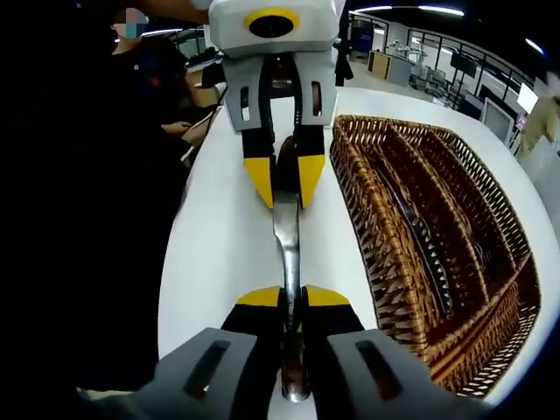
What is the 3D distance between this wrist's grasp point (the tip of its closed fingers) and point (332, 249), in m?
0.04

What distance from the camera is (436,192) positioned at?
0.14 meters

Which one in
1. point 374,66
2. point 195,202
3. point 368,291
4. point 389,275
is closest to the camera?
point 389,275

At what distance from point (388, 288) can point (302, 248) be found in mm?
83

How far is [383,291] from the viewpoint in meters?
0.11

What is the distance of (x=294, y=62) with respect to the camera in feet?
0.34

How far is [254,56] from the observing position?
0.10m

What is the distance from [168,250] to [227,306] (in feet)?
0.30

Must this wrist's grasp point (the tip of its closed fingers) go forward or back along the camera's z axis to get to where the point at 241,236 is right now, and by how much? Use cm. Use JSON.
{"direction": "forward", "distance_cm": 4.4}

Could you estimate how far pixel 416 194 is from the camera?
6.91 inches

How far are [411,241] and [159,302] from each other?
25.3 cm

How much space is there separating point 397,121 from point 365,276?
0.21 metres

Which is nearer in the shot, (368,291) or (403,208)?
(368,291)

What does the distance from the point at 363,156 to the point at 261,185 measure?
0.515 ft

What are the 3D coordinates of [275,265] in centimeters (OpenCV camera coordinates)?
(-1.2, 5.2, 15.3)

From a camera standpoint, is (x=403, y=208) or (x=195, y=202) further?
(x=195, y=202)

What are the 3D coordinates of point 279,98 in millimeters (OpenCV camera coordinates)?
(-24, -251, 385)

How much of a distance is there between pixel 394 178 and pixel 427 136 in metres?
0.12

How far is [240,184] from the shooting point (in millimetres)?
214

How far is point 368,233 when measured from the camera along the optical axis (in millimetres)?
140

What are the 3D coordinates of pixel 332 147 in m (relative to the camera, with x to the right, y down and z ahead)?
(0.055, -0.073, 0.223)

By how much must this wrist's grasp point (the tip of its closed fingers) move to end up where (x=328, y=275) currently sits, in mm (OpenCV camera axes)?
(21, 4, 18)

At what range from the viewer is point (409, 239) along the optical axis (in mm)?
153

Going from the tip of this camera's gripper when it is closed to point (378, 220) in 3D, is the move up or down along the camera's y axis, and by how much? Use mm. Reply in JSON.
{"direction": "up", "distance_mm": 44}

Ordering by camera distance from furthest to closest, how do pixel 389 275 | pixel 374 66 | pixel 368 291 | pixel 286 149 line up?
1. pixel 374 66
2. pixel 286 149
3. pixel 368 291
4. pixel 389 275

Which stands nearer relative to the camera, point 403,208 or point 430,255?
point 430,255

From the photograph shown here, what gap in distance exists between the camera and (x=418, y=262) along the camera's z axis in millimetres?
139
